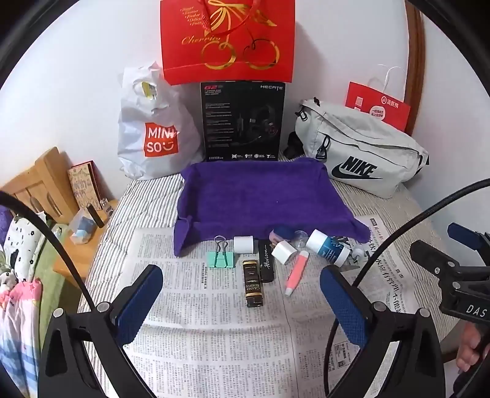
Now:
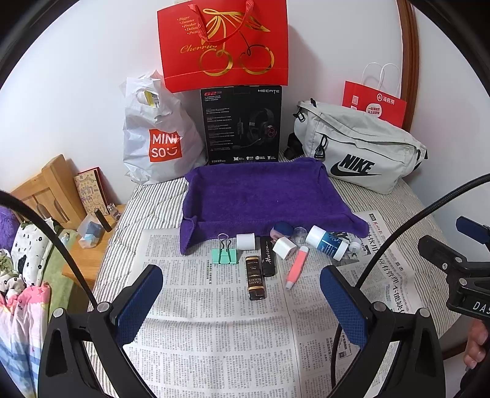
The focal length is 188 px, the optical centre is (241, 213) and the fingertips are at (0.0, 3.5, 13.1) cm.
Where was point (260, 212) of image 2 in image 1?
[258, 214]
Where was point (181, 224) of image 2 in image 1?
[176, 223]
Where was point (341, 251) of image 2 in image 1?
[342, 257]
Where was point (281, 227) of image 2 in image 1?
[281, 230]
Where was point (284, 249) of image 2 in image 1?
[283, 253]
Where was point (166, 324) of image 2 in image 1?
[159, 330]
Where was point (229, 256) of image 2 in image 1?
[226, 259]
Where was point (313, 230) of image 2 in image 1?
[314, 234]
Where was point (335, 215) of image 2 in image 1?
[336, 219]
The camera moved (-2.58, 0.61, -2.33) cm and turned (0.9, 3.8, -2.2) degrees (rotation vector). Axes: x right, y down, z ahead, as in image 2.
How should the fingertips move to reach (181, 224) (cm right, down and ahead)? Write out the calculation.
Same point in image 1: (176, 223)
Lens distortion: small
Corrected for the turn = (176, 223) rotated by (-0.9, -3.8, 2.2) degrees = (161, 223)
Disparity in x = 161 - 181 = -20 px
Pixels from centre = 161 - 241 = -80 px
Depth = (focal length * move right - pixels from centre * move ahead) / disparity = (188 * (-2.58) - (-80) * (-2.33)) / (-20) = (-485.04 - 186.4) / (-20) = -671.44 / (-20) = 33.6 cm
Right of the camera: about -11.0 cm
Down from the camera: about 2.0 cm
From the fingertips = (right, down, depth) - fingertips = (-11.0, 2.0, 33.6) - (0.0, 3.5, 13.1) = (-11.0, -1.5, 20.5) cm
If I closed now, would that point be between the fingertips? no
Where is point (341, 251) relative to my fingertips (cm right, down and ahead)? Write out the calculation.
Same point in image 1: (342, 257)
Lens distortion: too large to triangulate
Estimated depth: about 28.1 cm
Right of the camera: about 16.8 cm
Down from the camera: about 6.4 cm
From the fingertips = (right, down, depth) - fingertips = (16.8, 6.4, 28.1) - (0.0, 3.5, 13.1) = (16.8, 2.9, 15.0) cm
If I closed now, would that point be between the fingertips? no
